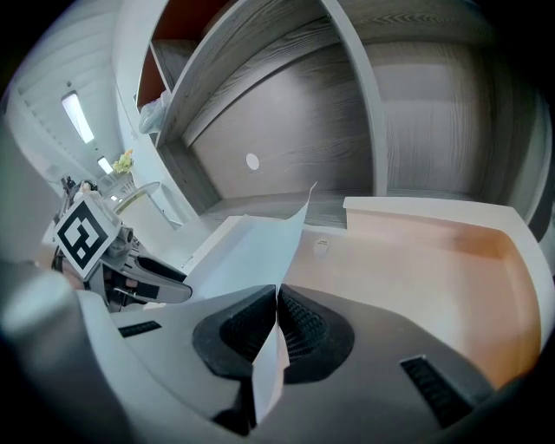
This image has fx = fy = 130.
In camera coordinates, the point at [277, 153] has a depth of 30.2 cm.
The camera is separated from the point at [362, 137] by 18.6 cm.
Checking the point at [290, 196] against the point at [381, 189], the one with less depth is the point at [381, 189].
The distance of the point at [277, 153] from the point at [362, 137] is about 19.3 cm.
